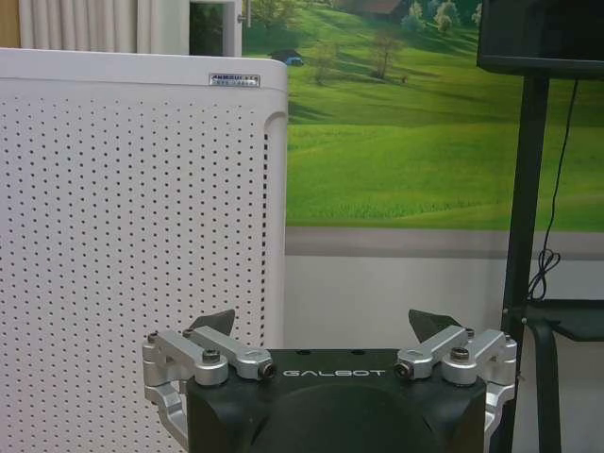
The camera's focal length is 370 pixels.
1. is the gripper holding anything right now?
no, nothing
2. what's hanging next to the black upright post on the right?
a thin black cable
3. What's the camera's distance to the white perforated appliance near (133, 256)? No need to be exact.
21 in
4. Does the point at (327, 235) lie beyond 100 in of the camera?
no
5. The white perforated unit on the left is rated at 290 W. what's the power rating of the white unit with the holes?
290 W
6. How far is the point at (260, 293) away from the white perforated appliance near (133, 256)? No need to be exact.
7 in
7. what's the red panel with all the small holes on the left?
It's white, not red; looks like an appliance front
